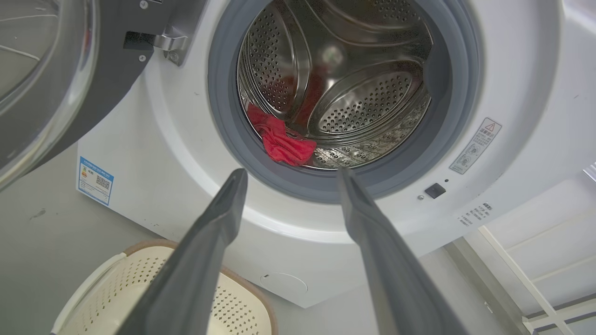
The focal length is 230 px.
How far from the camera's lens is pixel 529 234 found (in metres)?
1.52

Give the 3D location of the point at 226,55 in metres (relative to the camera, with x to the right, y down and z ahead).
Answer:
(-0.087, -0.135, 0.287)

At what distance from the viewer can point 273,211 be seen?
0.43m

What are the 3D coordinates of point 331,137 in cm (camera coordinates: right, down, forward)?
(11.4, -7.8, 75.0)

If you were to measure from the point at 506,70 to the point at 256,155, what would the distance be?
343 millimetres

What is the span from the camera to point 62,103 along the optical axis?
140 millimetres

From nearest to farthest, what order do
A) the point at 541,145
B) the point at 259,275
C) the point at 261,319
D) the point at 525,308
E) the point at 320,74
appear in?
the point at 541,145 → the point at 261,319 → the point at 259,275 → the point at 320,74 → the point at 525,308

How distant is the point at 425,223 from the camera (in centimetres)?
36.8

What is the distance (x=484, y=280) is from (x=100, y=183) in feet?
6.84

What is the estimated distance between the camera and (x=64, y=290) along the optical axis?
378 millimetres

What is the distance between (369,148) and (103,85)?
607 millimetres

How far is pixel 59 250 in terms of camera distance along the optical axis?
0.41 metres

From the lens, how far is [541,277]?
1.51 metres

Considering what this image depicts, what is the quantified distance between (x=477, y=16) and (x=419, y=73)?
0.43 m

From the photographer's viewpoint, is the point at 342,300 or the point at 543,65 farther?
the point at 342,300

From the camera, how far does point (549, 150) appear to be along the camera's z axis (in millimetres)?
269

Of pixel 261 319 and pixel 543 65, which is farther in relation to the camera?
pixel 261 319

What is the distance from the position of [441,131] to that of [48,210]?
2.345 feet

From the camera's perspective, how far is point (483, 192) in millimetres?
316

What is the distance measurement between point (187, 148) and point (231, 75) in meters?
0.15

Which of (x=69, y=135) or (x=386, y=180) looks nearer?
(x=69, y=135)

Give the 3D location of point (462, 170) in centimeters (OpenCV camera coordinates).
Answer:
(23.8, 1.2, 32.4)

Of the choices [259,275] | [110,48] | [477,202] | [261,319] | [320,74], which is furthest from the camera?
[320,74]
